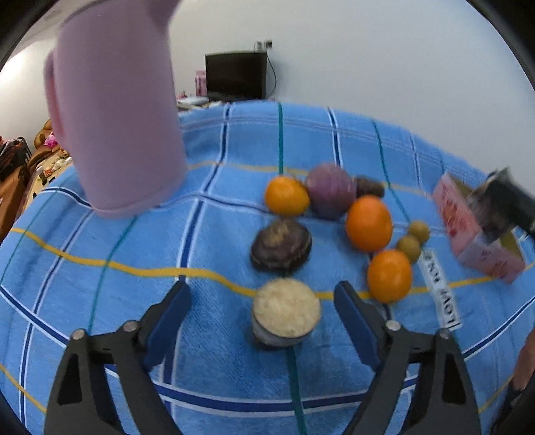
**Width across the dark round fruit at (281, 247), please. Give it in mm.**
The dark round fruit at (281, 247): about 40 mm.

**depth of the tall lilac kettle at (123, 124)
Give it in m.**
About 0.127 m.

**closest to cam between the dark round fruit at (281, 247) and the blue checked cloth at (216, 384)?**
I'd say the blue checked cloth.

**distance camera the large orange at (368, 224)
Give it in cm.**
14.3 cm.

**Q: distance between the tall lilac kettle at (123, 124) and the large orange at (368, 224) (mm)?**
Just about 217 mm.

